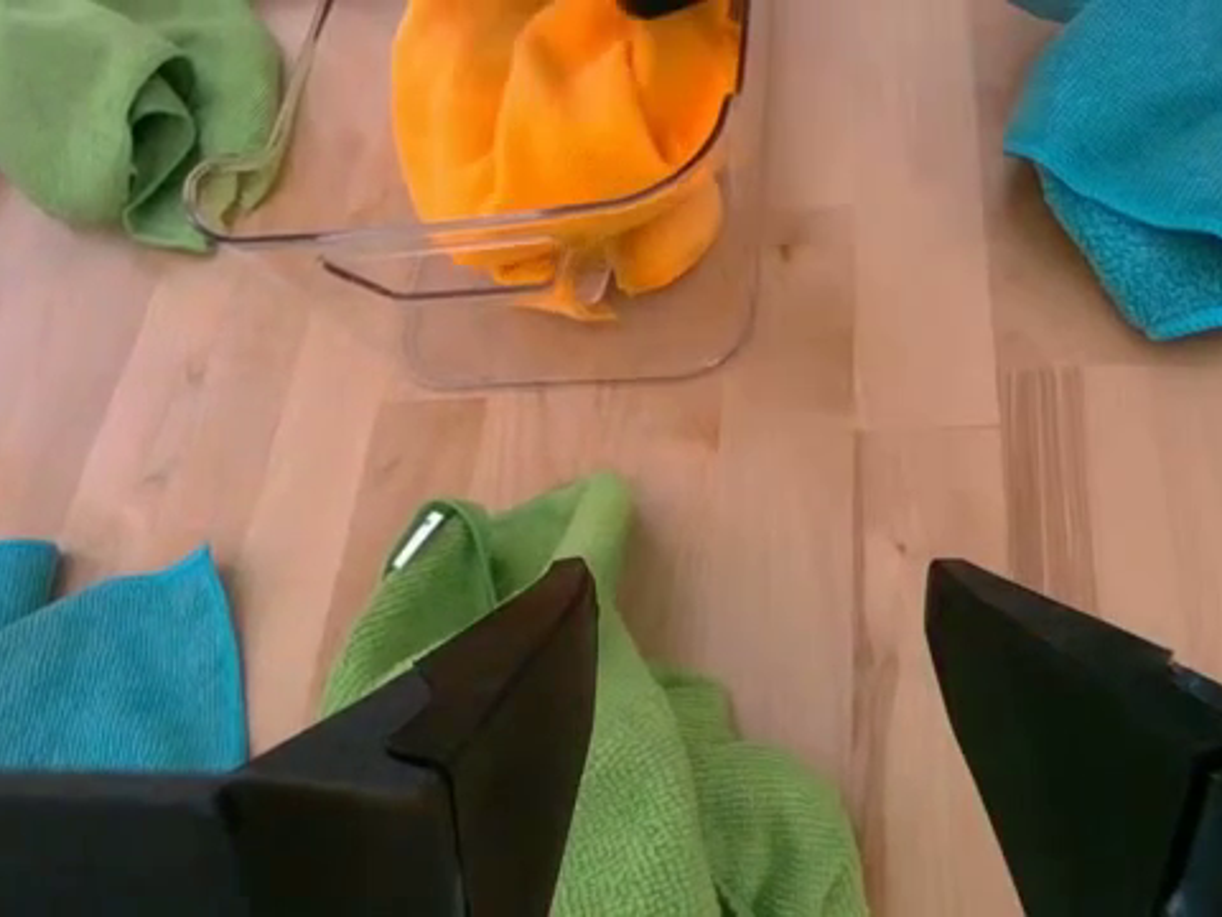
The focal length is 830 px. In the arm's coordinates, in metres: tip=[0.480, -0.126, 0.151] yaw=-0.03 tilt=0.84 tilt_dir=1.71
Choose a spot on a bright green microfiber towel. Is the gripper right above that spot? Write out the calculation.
Bright green microfiber towel: at (759, 854)
Spot straight below the gripper: (816, 766)
Offset right in the picture ≈ -0.013 m
Offset up in the picture ≈ -0.025 m
Picture right, in the arm's axes = (cos(yaw), sin(yaw)) = (cos(-0.03), sin(-0.03)) = (1.000, -0.030)
Picture up, in the arm's axes = (-sin(yaw), cos(yaw)) = (0.030, 1.000)
Move = offset right × picture right + offset up × picture up = -0.013 × (1.000, -0.030) + (-0.025) × (0.030, 1.000) = (-0.014, -0.025) m
Goal = tip + move = (0.480, -0.126) + (-0.014, -0.025) = (0.466, -0.151) m
Length of the move = √((-0.014)² + (-0.025)²) = 0.029 m
Lined up (within 0.02 m)? 0.029 ≥ 0.02, so no
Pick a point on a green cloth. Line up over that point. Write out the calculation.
Green cloth: at (103, 90)
Spot straight below the gripper: (816, 766)
Offset right in the picture ≈ -0.303 m
Offset up in the picture ≈ 0.294 m
Picture right, in the arm's axes = (cos(yaw), sin(yaw)) = (cos(-0.03), sin(-0.03)) = (1.000, -0.030)
Picture up, in the arm's axes = (-sin(yaw), cos(yaw)) = (0.030, 1.000)
Move = offset right × picture right + offset up × picture up = -0.303 × (1.000, -0.030) + 0.294 × (0.030, 1.000) = (-0.294, 0.303) m
Goal = tip + move = (0.480, -0.126) + (-0.294, 0.303) = (0.186, 0.177) m
Length of the move = √((-0.294)² + 0.303²) = 0.422 m
Lined up to begin with (within 0.02 m)? 0.422 ≥ 0.02, so no
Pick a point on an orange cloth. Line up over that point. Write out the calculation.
Orange cloth: at (561, 92)
Spot straight below the gripper: (816, 766)
Offset right in the picture ≈ -0.066 m
Offset up in the picture ≈ 0.204 m
Picture right, in the arm's axes = (cos(yaw), sin(yaw)) = (cos(-0.03), sin(-0.03)) = (1.000, -0.030)
Picture up, in the arm's axes = (-sin(yaw), cos(yaw)) = (0.030, 1.000)
Move = offset right × picture right + offset up × picture up = -0.066 × (1.000, -0.030) + 0.204 × (0.030, 1.000) = (-0.060, 0.206) m
Goal = tip + move = (0.480, -0.126) + (-0.060, 0.206) = (0.420, 0.080) m
Length of the move = √((-0.060)² + 0.206²) = 0.215 m
Lined up to begin with (within 0.02 m)? 0.215 ≥ 0.02, so no
